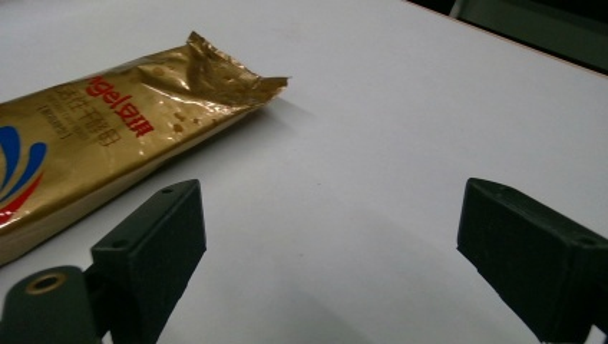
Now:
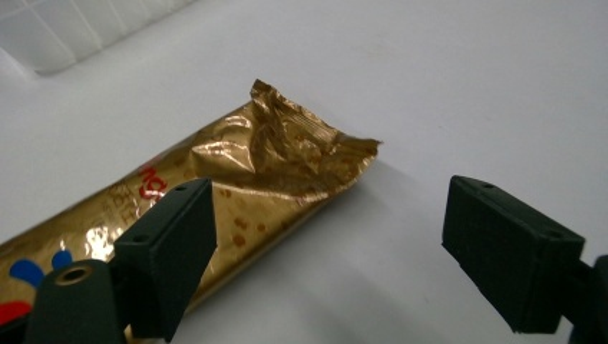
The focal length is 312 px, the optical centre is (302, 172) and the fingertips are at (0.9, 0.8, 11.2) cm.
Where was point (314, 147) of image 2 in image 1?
[239, 84]
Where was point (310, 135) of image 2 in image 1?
[236, 77]
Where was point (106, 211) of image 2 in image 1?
[52, 102]
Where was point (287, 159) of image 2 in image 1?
[216, 89]
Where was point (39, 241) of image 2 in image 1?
out of view
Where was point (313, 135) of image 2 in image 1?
[238, 77]
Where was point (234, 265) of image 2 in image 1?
[173, 146]
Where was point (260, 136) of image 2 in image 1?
[195, 69]
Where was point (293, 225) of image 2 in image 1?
[221, 125]
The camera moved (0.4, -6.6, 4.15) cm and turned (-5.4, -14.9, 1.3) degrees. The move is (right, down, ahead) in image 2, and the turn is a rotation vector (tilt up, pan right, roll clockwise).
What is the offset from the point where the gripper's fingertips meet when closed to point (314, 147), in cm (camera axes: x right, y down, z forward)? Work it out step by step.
Match in image 1: (239, 84)
Lens distortion: small
With the camera's turn undone = (239, 84) rotated by (5.4, 14.9, -1.3) degrees = (318, 54)
Shift in y = 54 - 147 = -93 px
Pixels from centre = 54 - 172 = -118 px
Depth = (focal length * move down - pixels from centre * move ahead) / shift = (312 * (-6.6) - (-118) * 4.15) / (-93) = (-2059.2 - (-489.7)) / (-93) = -1569.5 / (-93) = 16.9 cm
Right of the camera = (x - centre x) * depth / focal length = (314 - 302) * 16.9 / 312 = 0.6 cm
Down from the camera = (y - centre y) * depth / focal length = (147 - 172) * 16.9 / 312 = -1.4 cm
From the fingertips = (right, down, depth) - fingertips = (0.6, -1.4, 16.9) - (0.9, 0.8, 11.2) = (-0.3, -2.2, 5.7) cm
Between the fingers? no
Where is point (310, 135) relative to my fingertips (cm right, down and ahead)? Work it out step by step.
Match in image 1: (236, 77)
Lens distortion: small
With the camera's turn undone = (236, 77) rotated by (5.4, 14.9, -1.3) degrees = (315, 47)
Shift in y = 47 - 135 = -88 px
Pixels from centre = 47 - 172 = -125 px
Depth = (focal length * move down - pixels from centre * move ahead) / shift = (312 * (-6.6) - (-125) * 4.15) / (-88) = (-2059.2 - (-518.75)) / (-88) = -1540.45 / (-88) = 17.5 cm
Right of the camera = (x - centre x) * depth / focal length = (310 - 302) * 17.5 / 312 = 0.4 cm
Down from the camera = (y - centre y) * depth / focal length = (135 - 172) * 17.5 / 312 = -2.1 cm
From the fingertips = (right, down, depth) - fingertips = (0.4, -2.1, 17.5) - (0.9, 0.8, 11.2) = (-0.5, -2.9, 6.3) cm
Between the fingers? no
